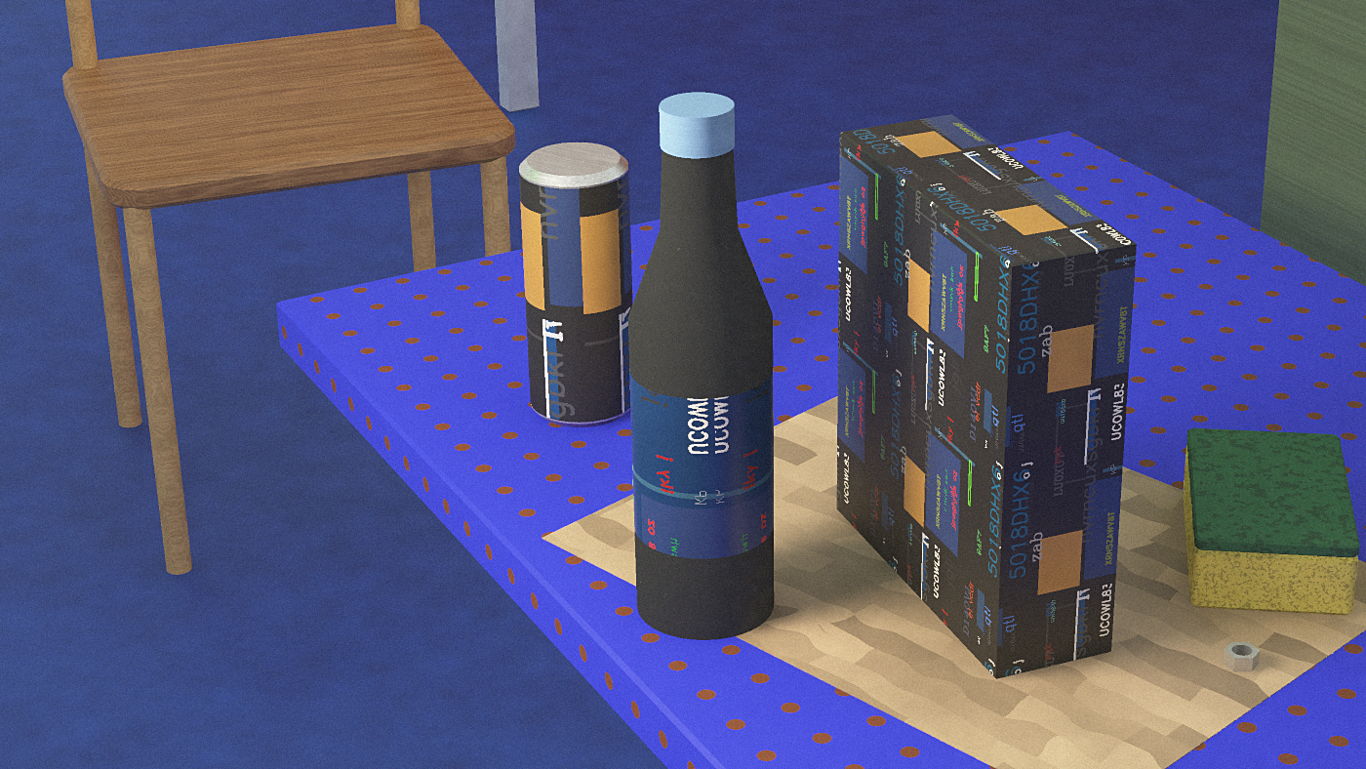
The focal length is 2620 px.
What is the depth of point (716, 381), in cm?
106.7
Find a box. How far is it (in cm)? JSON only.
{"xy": [983, 388], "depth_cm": 104.9}
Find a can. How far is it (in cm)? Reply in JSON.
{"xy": [577, 282], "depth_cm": 126.4}
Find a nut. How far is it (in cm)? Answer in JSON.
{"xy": [1241, 657], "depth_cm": 108.7}
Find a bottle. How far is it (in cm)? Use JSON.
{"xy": [702, 394], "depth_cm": 106.9}
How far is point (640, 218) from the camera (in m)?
3.773
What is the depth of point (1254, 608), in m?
1.131
